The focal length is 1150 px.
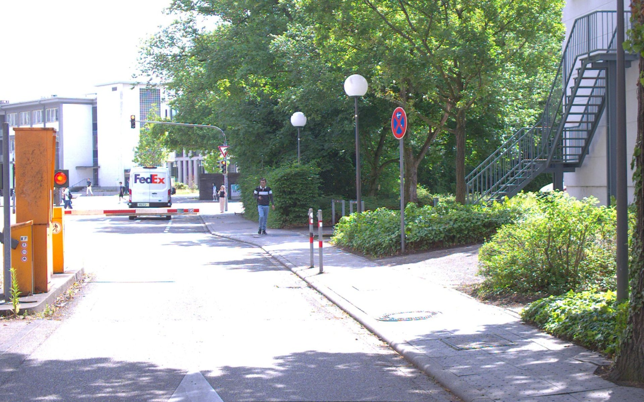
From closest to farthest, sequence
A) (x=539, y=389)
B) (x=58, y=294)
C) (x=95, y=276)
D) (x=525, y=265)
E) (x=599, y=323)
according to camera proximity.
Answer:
(x=539, y=389) → (x=599, y=323) → (x=525, y=265) → (x=58, y=294) → (x=95, y=276)

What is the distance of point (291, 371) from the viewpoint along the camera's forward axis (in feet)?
30.3

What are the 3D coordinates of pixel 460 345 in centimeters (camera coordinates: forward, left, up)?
(1029, -125, -133)

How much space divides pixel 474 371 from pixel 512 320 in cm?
288

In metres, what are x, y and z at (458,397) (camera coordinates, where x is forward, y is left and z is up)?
(8.05, -0.97, -1.39)

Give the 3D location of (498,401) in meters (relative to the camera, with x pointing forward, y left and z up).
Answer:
(7.70, -1.20, -1.36)

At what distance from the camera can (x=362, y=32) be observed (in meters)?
25.7

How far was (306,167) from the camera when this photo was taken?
1536 inches

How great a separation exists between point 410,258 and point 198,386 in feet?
43.7

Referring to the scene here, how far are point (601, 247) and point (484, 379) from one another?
5396mm

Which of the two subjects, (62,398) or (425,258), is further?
(425,258)

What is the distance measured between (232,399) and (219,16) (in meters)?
57.3

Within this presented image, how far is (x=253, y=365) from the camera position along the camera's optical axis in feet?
31.0

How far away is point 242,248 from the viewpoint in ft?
91.9

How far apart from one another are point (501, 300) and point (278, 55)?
1231 inches

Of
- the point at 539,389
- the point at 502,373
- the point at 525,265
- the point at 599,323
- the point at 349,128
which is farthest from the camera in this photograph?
the point at 349,128

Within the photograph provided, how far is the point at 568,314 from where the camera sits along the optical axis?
35.2 feet

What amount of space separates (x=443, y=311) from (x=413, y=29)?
49.7ft

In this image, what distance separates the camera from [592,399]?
293 inches

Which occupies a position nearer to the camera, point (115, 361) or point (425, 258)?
point (115, 361)

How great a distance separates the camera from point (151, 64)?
60364 mm

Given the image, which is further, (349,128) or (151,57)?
(151,57)

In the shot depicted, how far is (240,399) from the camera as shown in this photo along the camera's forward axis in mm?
7983
